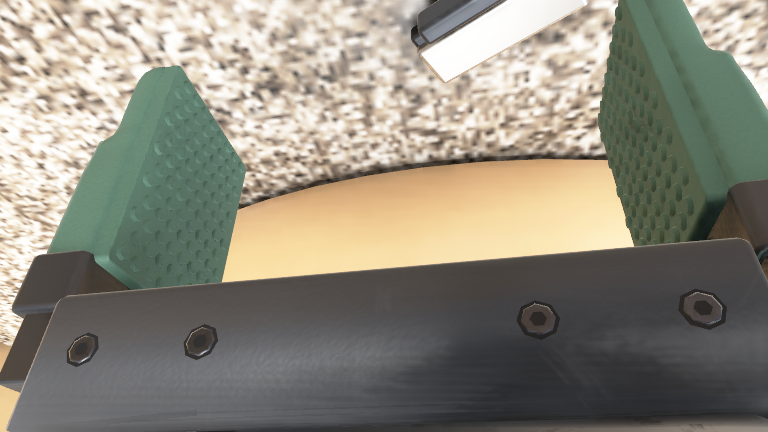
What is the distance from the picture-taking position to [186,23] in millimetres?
205

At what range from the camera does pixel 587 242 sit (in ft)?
0.792

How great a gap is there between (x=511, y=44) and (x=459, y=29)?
0.068ft

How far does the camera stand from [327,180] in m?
0.282

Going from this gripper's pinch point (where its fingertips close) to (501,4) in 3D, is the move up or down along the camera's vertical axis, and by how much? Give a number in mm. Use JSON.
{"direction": "up", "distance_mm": 44}

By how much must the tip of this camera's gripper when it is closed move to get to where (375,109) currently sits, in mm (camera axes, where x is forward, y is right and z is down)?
(112, -8, -19)

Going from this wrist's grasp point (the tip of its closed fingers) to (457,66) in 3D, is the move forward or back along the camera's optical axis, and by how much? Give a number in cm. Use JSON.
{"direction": "forward", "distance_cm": 7.7}

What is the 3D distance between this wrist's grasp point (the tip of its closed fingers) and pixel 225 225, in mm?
54

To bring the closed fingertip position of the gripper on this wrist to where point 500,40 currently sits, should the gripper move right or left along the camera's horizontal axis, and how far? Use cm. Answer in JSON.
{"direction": "right", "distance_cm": 3.9}

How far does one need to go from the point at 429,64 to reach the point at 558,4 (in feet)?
0.164

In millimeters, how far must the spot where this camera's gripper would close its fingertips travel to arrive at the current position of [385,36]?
90

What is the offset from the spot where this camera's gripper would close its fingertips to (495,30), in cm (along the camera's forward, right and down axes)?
(6.3, 3.7, -3.8)

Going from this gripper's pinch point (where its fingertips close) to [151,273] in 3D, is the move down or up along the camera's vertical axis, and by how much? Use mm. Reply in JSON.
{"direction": "down", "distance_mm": 40}

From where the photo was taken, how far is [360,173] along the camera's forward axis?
0.907 ft

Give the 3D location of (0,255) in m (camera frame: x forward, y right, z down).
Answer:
(0.352, -0.255, 0.026)

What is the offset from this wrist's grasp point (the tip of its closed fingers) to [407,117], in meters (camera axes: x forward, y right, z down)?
(0.115, 0.007, -0.016)

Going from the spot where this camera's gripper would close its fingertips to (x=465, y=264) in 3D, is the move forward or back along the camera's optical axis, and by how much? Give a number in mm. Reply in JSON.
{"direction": "back", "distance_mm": 60}

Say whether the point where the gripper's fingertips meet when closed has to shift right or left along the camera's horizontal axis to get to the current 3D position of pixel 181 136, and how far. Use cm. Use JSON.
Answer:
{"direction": "left", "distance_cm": 4.9}

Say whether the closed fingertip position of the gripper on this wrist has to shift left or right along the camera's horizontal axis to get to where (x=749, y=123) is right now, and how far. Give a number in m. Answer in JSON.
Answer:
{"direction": "right", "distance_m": 0.051}

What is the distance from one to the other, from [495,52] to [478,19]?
0.053ft
